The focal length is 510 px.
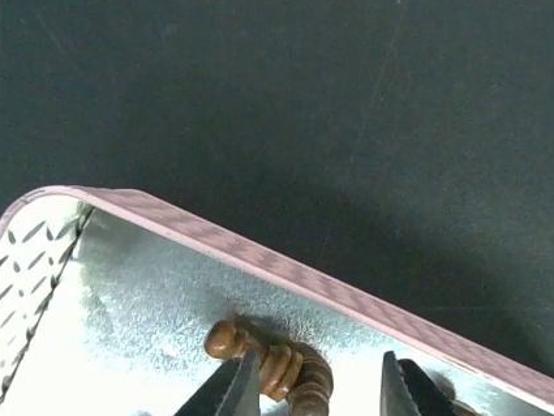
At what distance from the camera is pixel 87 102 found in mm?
165

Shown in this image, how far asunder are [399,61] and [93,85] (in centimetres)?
9.7

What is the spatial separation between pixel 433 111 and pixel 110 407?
0.137 m

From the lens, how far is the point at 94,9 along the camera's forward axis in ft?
0.544

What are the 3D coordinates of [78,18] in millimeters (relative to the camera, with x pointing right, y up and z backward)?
(-62, 60, -166)

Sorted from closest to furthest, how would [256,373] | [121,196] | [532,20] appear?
1. [256,373]
2. [121,196]
3. [532,20]

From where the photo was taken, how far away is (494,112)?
0.520 feet

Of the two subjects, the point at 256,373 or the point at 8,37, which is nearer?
the point at 256,373

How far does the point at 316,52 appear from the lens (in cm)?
16.2

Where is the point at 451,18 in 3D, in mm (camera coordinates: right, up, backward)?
(56, 61, -160)

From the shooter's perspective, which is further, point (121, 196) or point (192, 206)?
point (192, 206)

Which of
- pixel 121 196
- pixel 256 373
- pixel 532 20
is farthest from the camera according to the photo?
pixel 532 20

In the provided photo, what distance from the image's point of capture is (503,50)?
15.9 centimetres

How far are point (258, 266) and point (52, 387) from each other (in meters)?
0.091

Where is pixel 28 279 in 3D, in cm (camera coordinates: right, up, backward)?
(-6.6, -1.9, -14.2)

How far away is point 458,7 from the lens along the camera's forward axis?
0.160 metres

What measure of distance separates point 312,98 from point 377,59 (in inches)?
0.96

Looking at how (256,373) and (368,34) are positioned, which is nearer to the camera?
(256,373)

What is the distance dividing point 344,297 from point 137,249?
0.070m

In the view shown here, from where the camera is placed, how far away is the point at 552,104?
0.157m

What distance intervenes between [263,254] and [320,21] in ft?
0.253

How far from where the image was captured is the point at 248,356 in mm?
90

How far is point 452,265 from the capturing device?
159mm
